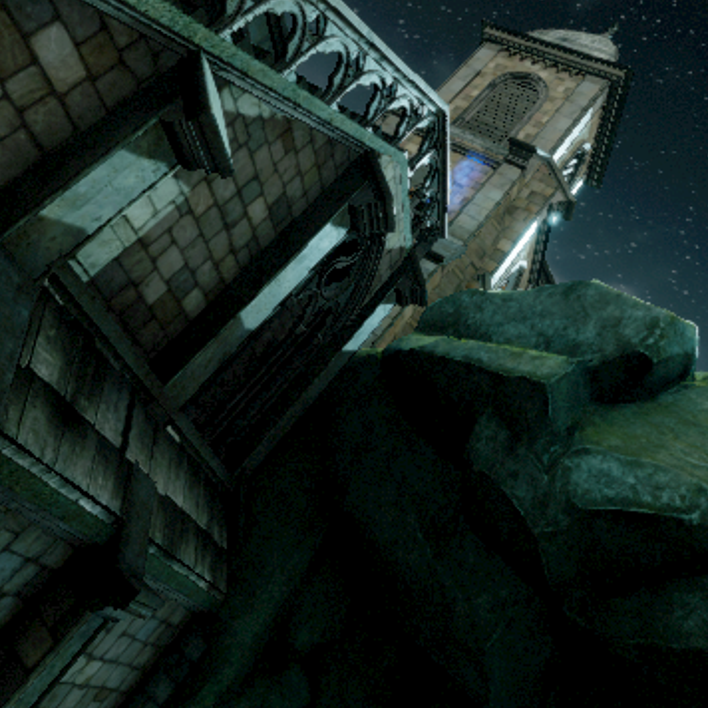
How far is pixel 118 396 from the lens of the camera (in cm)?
688

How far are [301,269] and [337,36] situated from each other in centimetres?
312

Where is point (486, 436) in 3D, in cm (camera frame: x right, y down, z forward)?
(170, 98, 840)

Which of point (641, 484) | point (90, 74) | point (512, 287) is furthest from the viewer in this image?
point (512, 287)

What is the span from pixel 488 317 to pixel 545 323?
100 cm

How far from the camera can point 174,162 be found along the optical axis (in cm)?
583

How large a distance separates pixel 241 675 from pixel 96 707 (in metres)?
2.11

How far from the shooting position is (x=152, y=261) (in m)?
6.96

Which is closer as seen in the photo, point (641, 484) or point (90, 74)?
point (90, 74)

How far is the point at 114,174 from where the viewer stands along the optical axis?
5.37 metres

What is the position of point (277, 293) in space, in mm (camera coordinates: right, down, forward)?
(-1033, -876, 8604)

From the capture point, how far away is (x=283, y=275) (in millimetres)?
8486

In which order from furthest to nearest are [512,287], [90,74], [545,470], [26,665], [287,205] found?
[512,287] → [287,205] → [545,470] → [26,665] → [90,74]

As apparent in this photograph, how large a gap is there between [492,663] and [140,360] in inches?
207

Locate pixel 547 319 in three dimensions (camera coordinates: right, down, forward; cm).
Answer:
(276, -55, 903)

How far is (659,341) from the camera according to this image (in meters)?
7.69

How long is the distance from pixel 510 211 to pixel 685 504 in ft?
42.7

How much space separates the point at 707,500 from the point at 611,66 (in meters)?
18.8

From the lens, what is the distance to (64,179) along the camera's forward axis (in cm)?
508

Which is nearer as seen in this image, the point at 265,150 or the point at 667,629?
the point at 667,629

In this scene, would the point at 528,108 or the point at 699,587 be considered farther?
the point at 528,108

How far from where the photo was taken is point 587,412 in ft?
26.4

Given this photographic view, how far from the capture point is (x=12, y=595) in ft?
21.4
